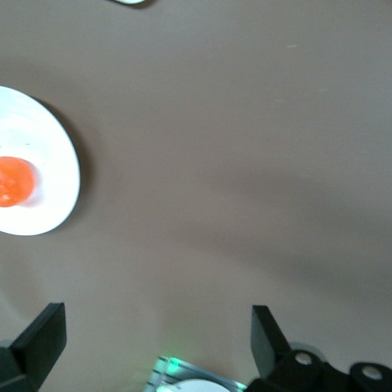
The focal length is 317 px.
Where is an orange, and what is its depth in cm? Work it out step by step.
Position in the image: (5, 180)
Edges: (7, 156), (7, 206)
Apparent size = 206 − 156 = 50 px
Real size ≈ 7.4 cm
Depth = focal length × real size ÷ apparent size = 317 × 7.4 ÷ 50 = 46.9 cm
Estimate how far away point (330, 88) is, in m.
0.390
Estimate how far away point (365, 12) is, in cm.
35.6
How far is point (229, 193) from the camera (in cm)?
46.1
